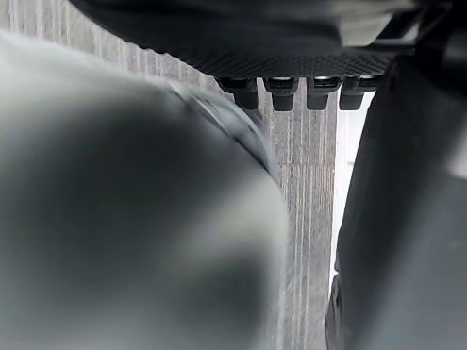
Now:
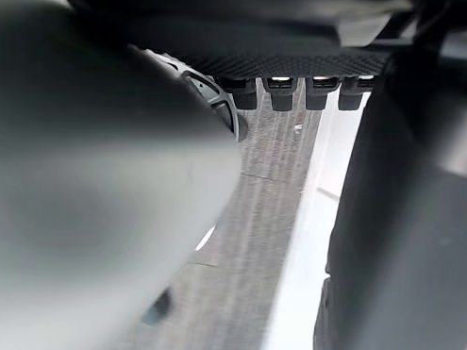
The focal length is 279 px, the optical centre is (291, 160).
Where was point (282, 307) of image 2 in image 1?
hidden
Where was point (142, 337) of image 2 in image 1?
hidden
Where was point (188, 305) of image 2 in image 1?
hidden
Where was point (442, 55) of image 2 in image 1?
on the gripper
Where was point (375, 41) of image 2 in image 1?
on the gripper
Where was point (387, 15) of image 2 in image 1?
on the gripper
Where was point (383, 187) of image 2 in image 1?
on the gripper
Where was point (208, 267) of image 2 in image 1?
hidden
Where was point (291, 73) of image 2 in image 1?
on the gripper
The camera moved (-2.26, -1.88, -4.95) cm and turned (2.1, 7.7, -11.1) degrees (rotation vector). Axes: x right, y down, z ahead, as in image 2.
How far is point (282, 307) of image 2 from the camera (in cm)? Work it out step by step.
In image 1: hidden, so can't triangulate
Depth by eye ≈ 59.6 cm
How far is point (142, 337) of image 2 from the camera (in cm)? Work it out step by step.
In image 1: hidden, so can't triangulate
Depth by eye ≈ 60.4 cm
